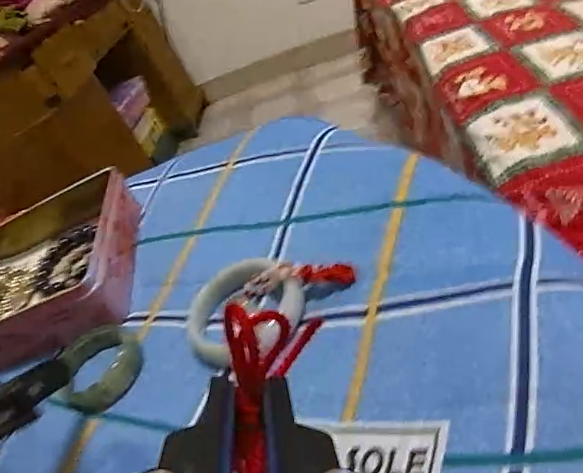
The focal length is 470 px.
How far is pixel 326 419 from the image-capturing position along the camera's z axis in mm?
204

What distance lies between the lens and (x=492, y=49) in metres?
0.42

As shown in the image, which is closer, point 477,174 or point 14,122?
point 477,174

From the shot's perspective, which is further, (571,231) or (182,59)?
(182,59)

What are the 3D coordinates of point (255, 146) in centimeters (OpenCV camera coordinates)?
(-3.0, -7.9, 40.7)

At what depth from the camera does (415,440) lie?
17.3 centimetres

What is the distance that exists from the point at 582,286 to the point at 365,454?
117mm

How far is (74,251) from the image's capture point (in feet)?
1.34

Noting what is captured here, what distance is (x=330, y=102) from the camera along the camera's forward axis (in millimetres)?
1807

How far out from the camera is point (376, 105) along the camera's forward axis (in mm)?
1664

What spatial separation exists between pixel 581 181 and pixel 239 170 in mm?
264

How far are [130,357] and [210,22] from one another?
2104mm

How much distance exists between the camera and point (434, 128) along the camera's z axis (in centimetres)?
63.4

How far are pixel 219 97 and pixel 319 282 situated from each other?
2.19 meters

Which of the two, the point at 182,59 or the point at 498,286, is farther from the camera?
the point at 182,59

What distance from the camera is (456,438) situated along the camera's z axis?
0.16 metres

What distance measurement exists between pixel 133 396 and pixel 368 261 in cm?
16.1

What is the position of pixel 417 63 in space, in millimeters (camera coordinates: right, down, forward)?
(172, -233, 587)

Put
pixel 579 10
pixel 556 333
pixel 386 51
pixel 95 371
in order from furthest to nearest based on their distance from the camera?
pixel 386 51 → pixel 579 10 → pixel 95 371 → pixel 556 333

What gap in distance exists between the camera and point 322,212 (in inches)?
12.19

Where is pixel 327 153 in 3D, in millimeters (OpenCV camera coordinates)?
(28, -64, 355)

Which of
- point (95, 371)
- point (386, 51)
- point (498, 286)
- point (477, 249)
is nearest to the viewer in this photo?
point (498, 286)

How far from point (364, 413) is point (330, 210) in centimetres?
14.6
